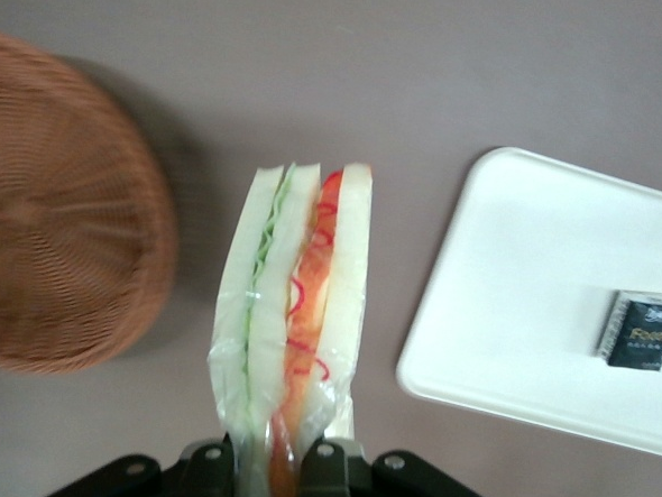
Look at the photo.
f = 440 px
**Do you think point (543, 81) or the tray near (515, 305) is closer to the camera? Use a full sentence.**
Looking at point (543, 81) and the tray near (515, 305), what sits nearer the lens is point (543, 81).

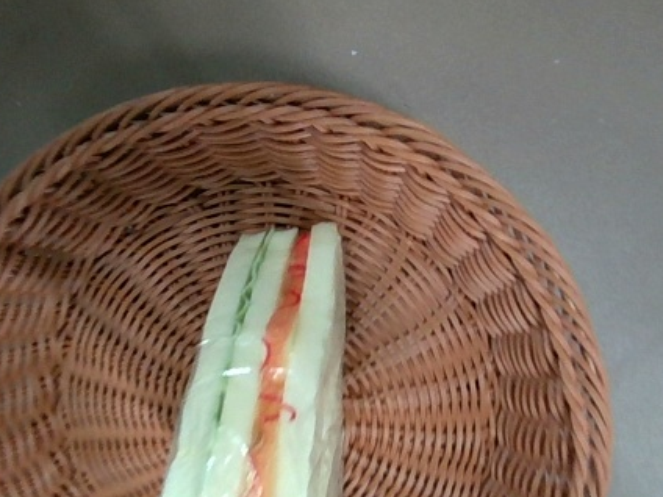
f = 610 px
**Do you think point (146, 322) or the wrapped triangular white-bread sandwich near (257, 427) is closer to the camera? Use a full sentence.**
Looking at point (146, 322) and the wrapped triangular white-bread sandwich near (257, 427), what sits nearer the lens is the wrapped triangular white-bread sandwich near (257, 427).

